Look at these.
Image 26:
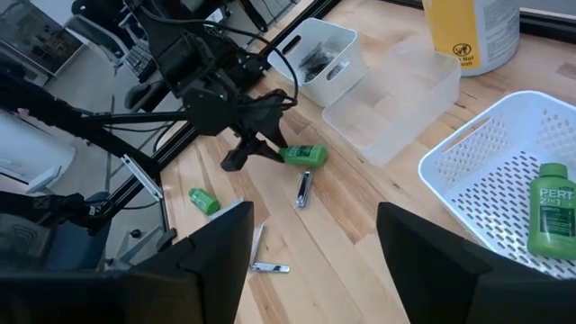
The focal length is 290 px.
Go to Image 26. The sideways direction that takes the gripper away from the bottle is left.
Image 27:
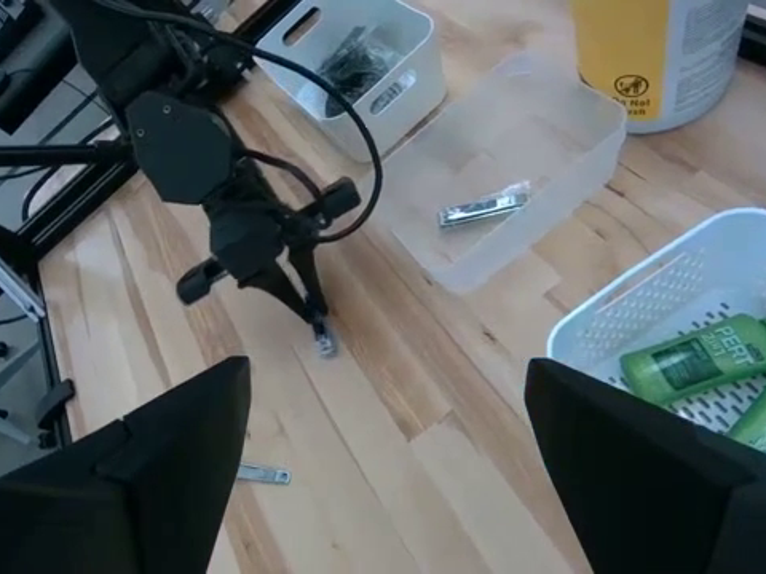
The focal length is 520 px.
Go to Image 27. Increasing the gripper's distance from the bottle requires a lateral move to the left.
